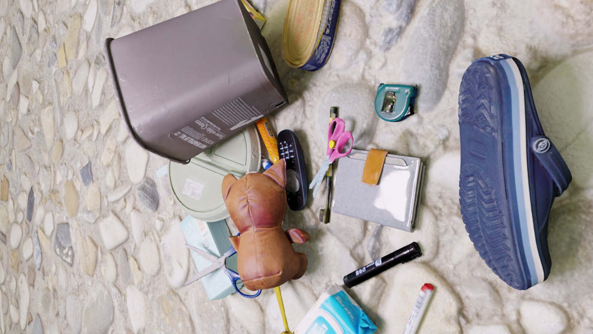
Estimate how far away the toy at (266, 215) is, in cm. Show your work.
Opposite edges: (249, 172), (283, 284)
Real size parallel to the image plane ≈ 18.9 cm
Size in the image = √((283 - 249)² + (284 - 172)²) = 117 px
Focal length ≈ 430 px
Depth = focal length × real size / size in the image = 430 × 18.9 / 117 = 69.5 cm
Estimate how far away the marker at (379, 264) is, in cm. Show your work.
Opposite edges: (343, 282), (420, 247)
Real size parallel to the image plane ≈ 12.1 cm
Size in the image = √((420 - 343)² + (282 - 247)²) = 85 px
Depth = focal length × real size / size in the image = 430 × 12.1 / 85 = 61.2 cm
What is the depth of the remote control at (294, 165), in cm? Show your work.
Opposite edges: (286, 129), (301, 210)
Real size parallel to the image plane ≈ 13.7 cm
Size in the image = √((301 - 286)² + (210 - 129)²) = 82 px
Depth = focal length × real size / size in the image = 430 × 13.7 / 82 = 71.8 cm
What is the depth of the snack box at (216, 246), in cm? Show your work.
Opposite edges: (188, 215), (219, 299)
Real size parallel to the image plane ≈ 17.5 cm
Size in the image = √((219 - 188)² + (299 - 215)²) = 90 px
Depth = focal length × real size / size in the image = 430 × 17.5 / 90 = 83.6 cm
